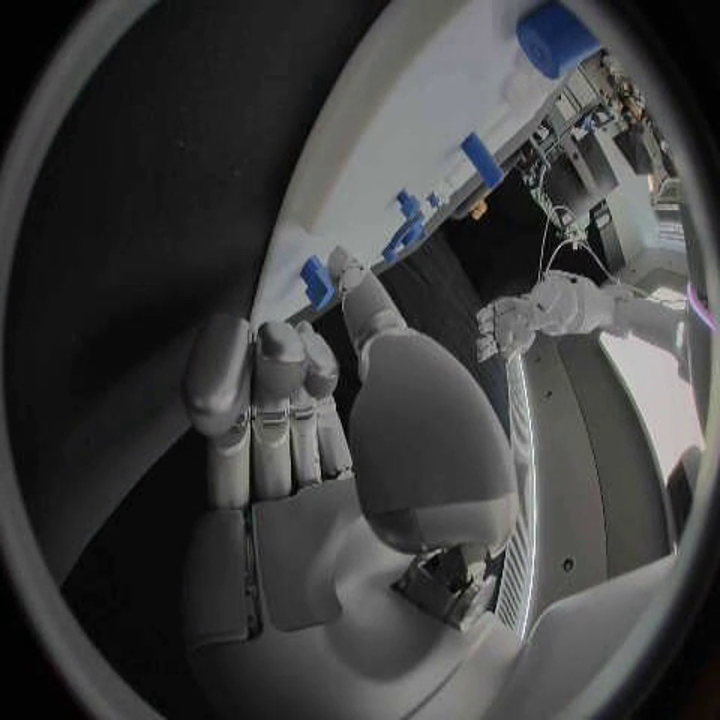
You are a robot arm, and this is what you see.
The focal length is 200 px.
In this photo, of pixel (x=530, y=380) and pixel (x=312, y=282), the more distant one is pixel (x=530, y=380).
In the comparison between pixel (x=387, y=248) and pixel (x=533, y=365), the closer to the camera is pixel (x=387, y=248).
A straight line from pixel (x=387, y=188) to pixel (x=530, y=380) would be 2.68 m long.
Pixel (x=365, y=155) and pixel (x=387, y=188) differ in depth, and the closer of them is pixel (x=365, y=155).
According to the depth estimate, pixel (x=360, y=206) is 0.10 m from the camera.
